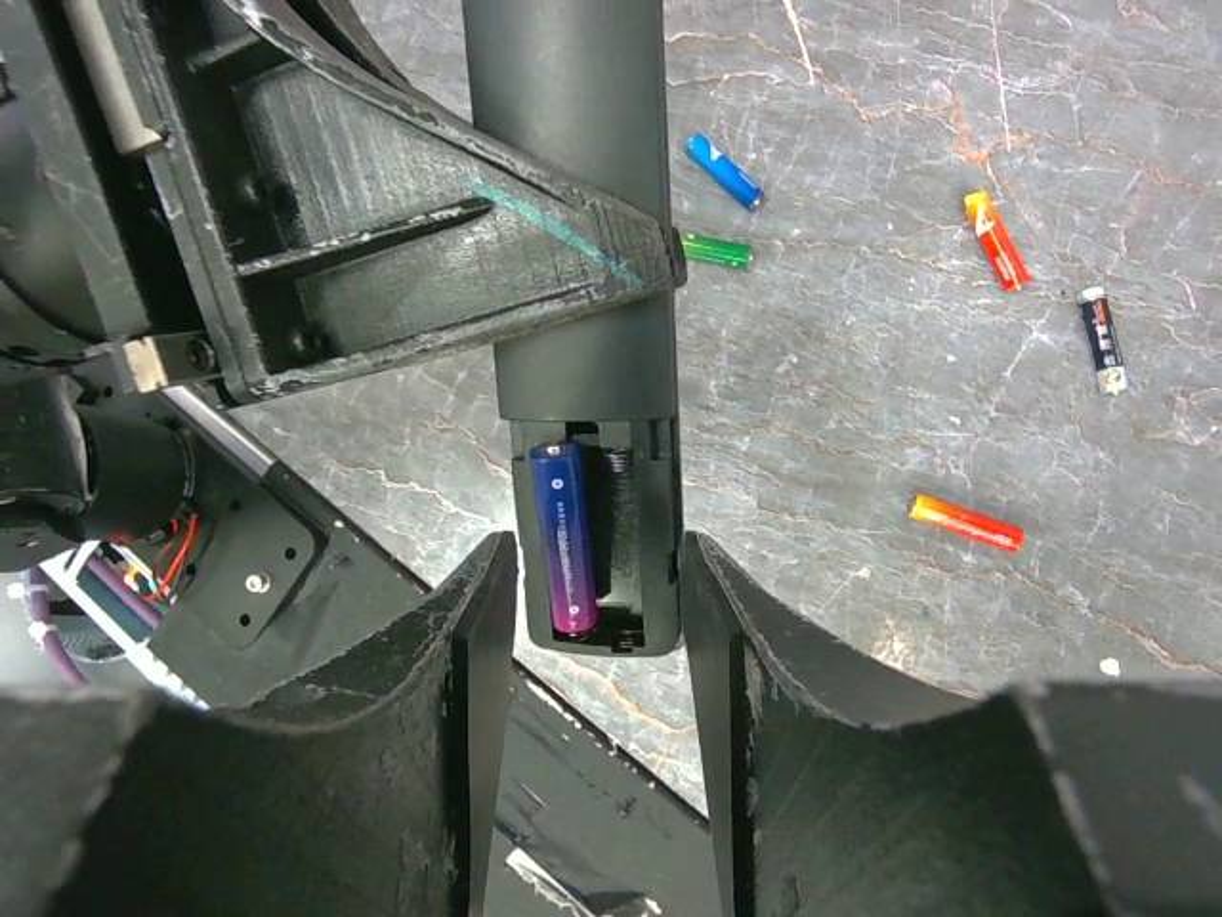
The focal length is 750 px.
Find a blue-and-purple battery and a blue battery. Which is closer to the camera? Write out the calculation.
Blue-and-purple battery: pixel (558, 459), depth ~ 15.5 cm
Blue battery: pixel (701, 148), depth ~ 33.1 cm
Compare the depths: 15.5 < 33.1
Closer to the camera: blue-and-purple battery
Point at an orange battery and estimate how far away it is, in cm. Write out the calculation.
Pixel: (982, 214)
Edge pixels: (972, 193), (1019, 287)
Size in the image = sqrt((1019 - 972)**2 + (287 - 193)**2) = 105 px
True size ~ 4.3 cm
Depth = focal length * true size / size in the image = 750 * 4.3 / 105 = 30.7 cm
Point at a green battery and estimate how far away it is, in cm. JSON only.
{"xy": [701, 243], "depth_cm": 32.8}
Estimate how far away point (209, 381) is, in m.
0.145
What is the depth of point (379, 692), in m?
0.076
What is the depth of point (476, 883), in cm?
9.8
